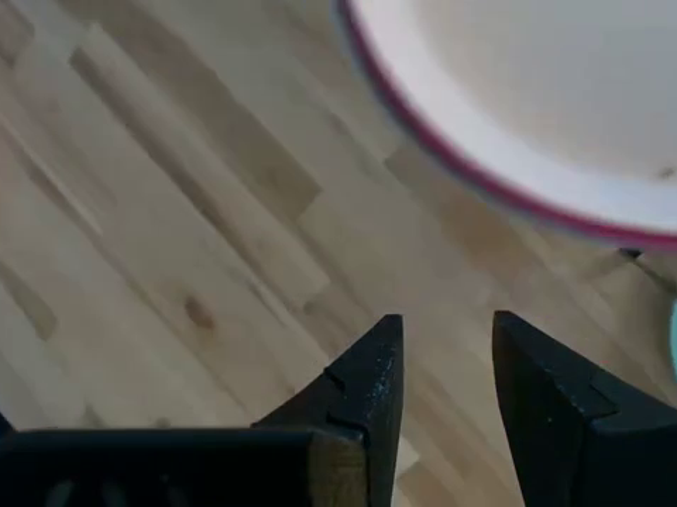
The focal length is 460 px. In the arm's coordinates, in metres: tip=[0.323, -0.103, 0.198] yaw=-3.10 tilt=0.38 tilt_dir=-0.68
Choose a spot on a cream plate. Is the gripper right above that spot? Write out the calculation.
Cream plate: pixel (622, 97)
Spot straight below the gripper: (512, 250)
Offset right in the image ≈ 0.040 m
Offset up in the image ≈ 0.059 m
Image right, in the arm's axes = (cos(yaw), sin(yaw)) = (cos(-3.10), sin(-3.10)) = (-0.999, -0.042)
Image up, in the arm's axes = (-sin(yaw), cos(yaw)) = (0.042, -0.999)
Move = offset right × image right + offset up × image up = 0.040 × (-0.999, -0.042) + 0.059 × (0.042, -0.999) = (-0.037, -0.061) m
New position = tip + move = (0.323, -0.103) + (-0.037, -0.061) = (0.286, -0.164) m
Distance to move = √((-0.037)² + (-0.061)²) = 0.071 m
Lined up (within 0.02 m)? 0.071 ≥ 0.02, so no
